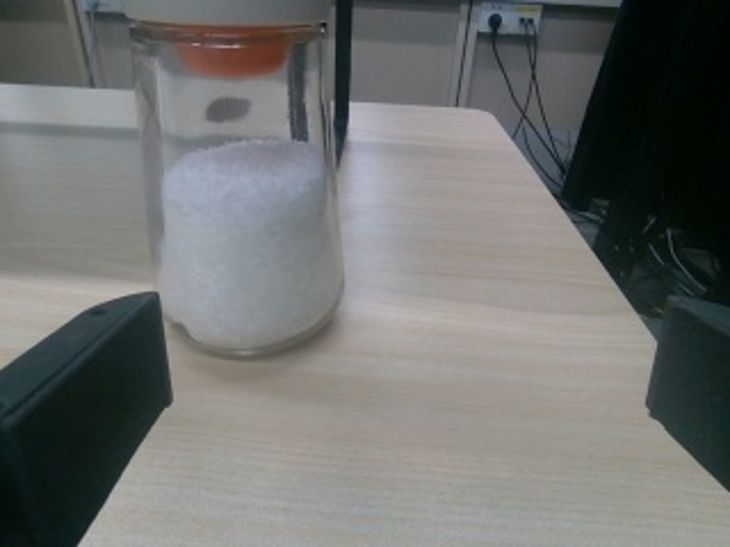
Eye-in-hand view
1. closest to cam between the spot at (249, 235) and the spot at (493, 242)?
spot at (249, 235)
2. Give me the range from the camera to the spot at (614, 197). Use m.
1.268
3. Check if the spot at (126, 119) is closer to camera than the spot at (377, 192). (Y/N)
N
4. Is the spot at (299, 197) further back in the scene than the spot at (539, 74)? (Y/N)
N
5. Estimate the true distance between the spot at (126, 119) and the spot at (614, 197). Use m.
1.209
